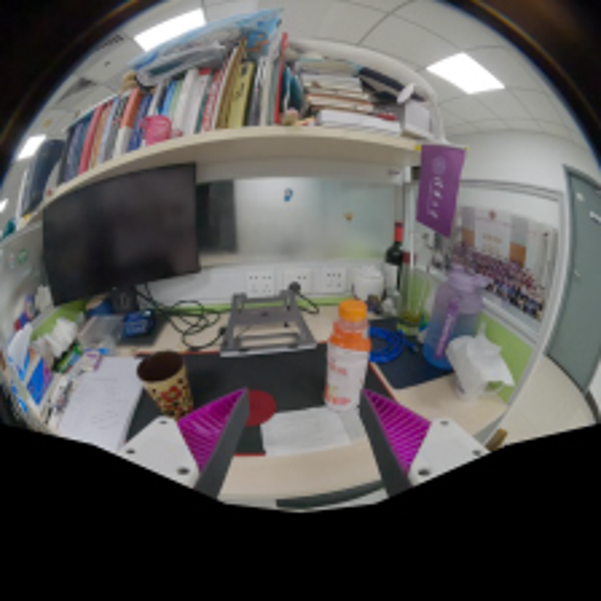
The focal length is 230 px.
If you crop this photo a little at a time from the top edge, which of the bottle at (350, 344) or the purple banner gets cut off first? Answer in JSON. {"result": "the purple banner"}
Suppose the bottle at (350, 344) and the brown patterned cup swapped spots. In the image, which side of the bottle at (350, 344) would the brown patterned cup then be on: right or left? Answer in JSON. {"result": "right"}
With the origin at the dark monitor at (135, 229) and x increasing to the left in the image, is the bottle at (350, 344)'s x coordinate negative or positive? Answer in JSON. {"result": "negative"}
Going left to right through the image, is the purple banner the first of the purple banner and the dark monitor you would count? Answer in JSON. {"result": "no"}
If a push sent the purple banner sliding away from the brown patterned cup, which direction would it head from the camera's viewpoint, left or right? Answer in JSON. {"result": "right"}
